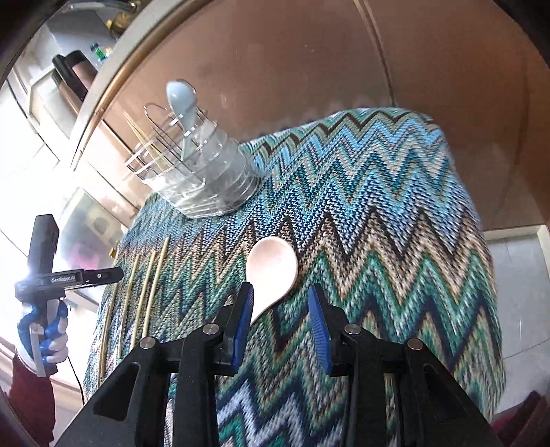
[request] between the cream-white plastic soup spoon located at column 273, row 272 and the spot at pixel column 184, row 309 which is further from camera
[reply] Farther: the spot at pixel column 184, row 309
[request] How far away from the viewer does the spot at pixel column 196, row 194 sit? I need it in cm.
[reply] That's 24.0 cm.
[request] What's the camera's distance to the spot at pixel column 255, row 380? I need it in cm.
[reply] It's about 13.6 cm away.
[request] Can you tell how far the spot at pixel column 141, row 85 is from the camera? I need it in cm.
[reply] 26.4 cm, roughly.
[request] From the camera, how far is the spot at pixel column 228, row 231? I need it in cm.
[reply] Close to 24.4 cm.
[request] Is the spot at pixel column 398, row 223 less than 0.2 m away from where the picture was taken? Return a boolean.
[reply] true
